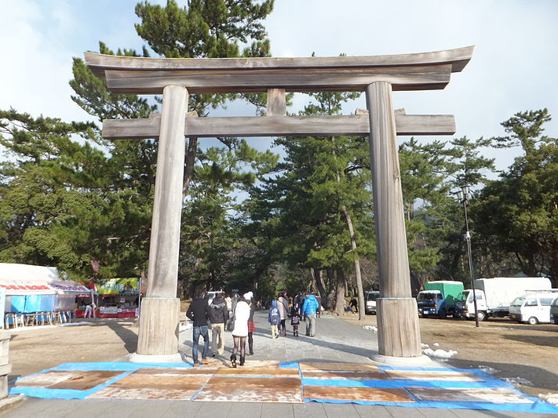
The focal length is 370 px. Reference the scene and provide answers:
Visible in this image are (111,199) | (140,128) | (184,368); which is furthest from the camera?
(111,199)

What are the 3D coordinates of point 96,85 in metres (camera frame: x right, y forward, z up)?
(-7.81, 15.45, 5.26)

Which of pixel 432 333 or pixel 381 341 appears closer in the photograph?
pixel 381 341

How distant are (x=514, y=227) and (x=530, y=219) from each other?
1.63 meters

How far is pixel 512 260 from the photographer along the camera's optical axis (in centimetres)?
4223

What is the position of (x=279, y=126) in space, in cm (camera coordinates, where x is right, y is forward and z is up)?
(0, 928, 209)

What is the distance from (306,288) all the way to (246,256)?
8656 mm

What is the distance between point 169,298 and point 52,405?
136 inches

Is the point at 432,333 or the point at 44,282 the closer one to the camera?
the point at 432,333

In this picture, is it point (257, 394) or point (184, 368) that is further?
point (184, 368)

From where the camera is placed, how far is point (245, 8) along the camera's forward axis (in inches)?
630

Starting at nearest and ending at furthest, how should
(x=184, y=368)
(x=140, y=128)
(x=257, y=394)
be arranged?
(x=257, y=394)
(x=184, y=368)
(x=140, y=128)

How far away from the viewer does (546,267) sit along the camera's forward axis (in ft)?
136

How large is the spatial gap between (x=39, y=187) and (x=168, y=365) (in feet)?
91.1

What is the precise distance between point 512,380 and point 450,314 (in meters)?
23.6

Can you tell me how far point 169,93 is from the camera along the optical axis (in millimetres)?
9488

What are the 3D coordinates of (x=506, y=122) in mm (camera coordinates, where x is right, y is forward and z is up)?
(24585, 40372, 9341)

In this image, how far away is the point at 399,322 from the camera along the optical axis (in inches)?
324

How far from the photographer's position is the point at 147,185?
1730cm

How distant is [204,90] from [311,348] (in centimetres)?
767

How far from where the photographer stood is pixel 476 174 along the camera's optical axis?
1631 inches

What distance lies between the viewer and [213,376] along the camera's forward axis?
22.6 ft

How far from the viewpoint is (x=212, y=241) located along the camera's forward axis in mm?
36675
